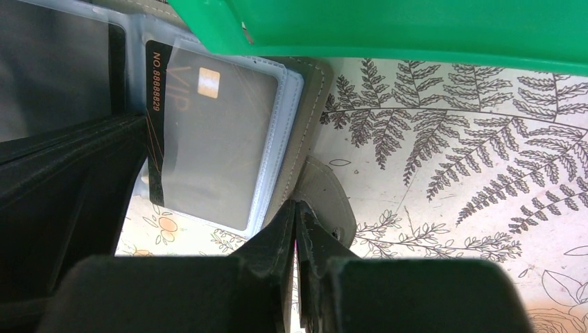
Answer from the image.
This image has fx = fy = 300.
<question>how far past the surface at column 487, row 33 is the VIP card at column 215, row 139, depth-wise
Give it in meters. Just the number.</question>
<answer>0.07</answer>
<question>What distance is the card holder at column 308, row 132 from the camera at? Give it in meters. Just the number.</question>
<answer>0.13</answer>
<question>Along the viewing direction, how far away is the surface at column 487, row 206? Give it in meters. Just the number.</question>
<answer>0.13</answer>
<question>Checking: how far is the card holder at column 308, row 132 from the VIP card at column 215, row 139? Give it in meters. Just the number.</question>
<answer>0.04</answer>
<question>Of the surface at column 534, row 55 and the surface at column 403, row 184, which one is farther from the camera?</question>
<answer>surface at column 403, row 184</answer>
<question>What's the depth to the surface at column 360, row 219? Give it in meters. Just the number.</question>
<answer>0.15</answer>
<question>What's the distance from my viewpoint to the surface at column 290, row 151? Give it in meters. Just the number.</question>
<answer>0.14</answer>
